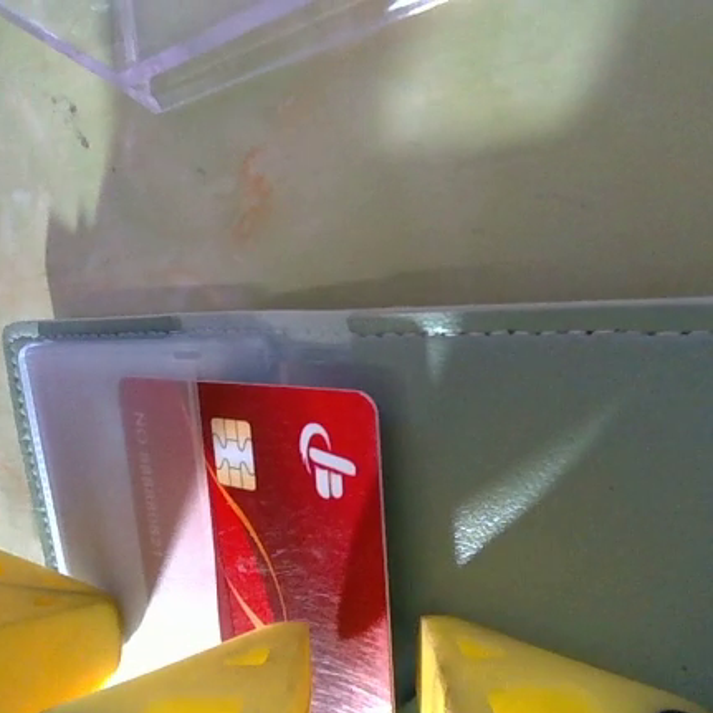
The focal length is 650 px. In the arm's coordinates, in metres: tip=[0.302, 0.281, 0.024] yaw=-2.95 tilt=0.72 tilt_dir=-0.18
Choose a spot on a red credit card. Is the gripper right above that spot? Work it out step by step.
Red credit card: at (291, 454)
Going straight down, the gripper lands at: (365, 650)
Offset right in the image ≈ -0.009 m
Offset up in the image ≈ 0.029 m
Image right, in the arm's axes = (cos(yaw), sin(yaw)) = (cos(-2.95), sin(-2.95)) = (-0.982, -0.190)
Image up, in the arm's axes = (-sin(yaw), cos(yaw)) = (0.190, -0.982)
Move = offset right * image right + offset up * image up = -0.009 * (-0.982, -0.190) + 0.029 * (0.190, -0.982) = (0.014, -0.027) m
Target = tip + move = (0.302, 0.281) + (0.014, -0.027) = (0.316, 0.254) m
Distance to move = sqrt(0.014^2 + (-0.027)^2) = 0.030 m
Lined up (within 0.02 m)? 0.030 >= 0.02, so no
